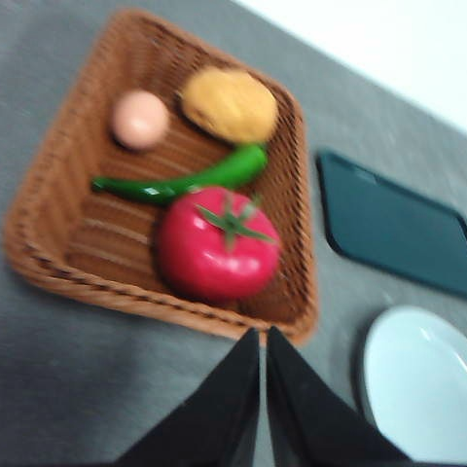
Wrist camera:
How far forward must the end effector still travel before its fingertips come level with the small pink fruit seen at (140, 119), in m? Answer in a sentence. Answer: The small pink fruit seen at (140, 119) lies ahead of the gripper tips, along the gripper axis, by 0.246 m.
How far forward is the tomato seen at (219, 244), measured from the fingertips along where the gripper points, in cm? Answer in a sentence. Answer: Only counting the approach direction, the tomato seen at (219, 244) is forward of the fingertip plane by 14.9 cm.
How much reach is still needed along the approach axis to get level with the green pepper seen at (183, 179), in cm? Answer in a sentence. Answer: Along the gripper's pointing direction, the green pepper seen at (183, 179) lies ahead of the fingertips by 23.4 cm.
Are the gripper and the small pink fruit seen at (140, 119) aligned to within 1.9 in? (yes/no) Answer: No
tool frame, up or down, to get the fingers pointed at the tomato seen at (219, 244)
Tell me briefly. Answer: It's down in the gripper's frame.
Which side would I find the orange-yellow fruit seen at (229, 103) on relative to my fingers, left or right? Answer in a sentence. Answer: Relative to the gripper, the orange-yellow fruit seen at (229, 103) is on the left.
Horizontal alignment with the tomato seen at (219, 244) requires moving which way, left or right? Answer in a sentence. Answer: The lateral correction needed for the tomato seen at (219, 244) is to the left.
